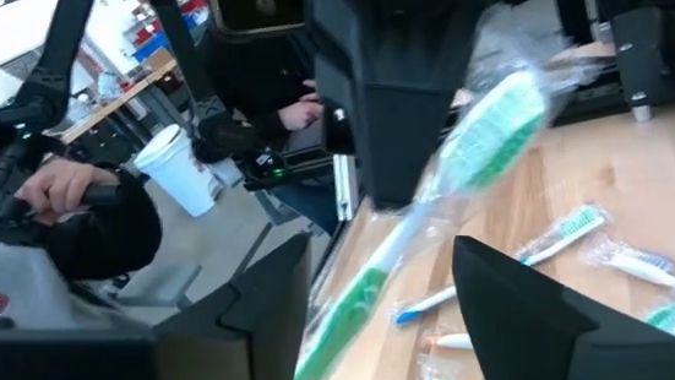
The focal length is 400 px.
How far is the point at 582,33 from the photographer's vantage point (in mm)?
1209

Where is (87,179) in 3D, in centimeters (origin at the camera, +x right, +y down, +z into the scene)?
(-36.3, -1.5, 57.8)

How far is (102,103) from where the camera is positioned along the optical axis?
279.1 cm

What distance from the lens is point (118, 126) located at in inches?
118.44

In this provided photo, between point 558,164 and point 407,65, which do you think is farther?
point 558,164

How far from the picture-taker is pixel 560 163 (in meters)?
0.386

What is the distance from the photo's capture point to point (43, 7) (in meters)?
3.331

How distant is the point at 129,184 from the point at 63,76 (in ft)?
0.576

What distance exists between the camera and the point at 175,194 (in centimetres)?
281.0

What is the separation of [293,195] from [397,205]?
1218mm

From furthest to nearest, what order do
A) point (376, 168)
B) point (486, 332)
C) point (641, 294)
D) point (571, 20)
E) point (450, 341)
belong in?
1. point (571, 20)
2. point (450, 341)
3. point (641, 294)
4. point (376, 168)
5. point (486, 332)

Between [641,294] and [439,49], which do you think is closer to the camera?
[439,49]

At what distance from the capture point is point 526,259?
322mm

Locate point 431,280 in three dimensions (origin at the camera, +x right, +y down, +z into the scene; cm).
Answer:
(8.6, 8.2, 36.1)

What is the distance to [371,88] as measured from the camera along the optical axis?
0.386 feet

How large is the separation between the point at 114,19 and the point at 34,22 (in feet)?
2.607

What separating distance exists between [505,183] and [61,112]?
0.602 meters

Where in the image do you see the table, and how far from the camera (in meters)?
(651, 182), 0.319 meters
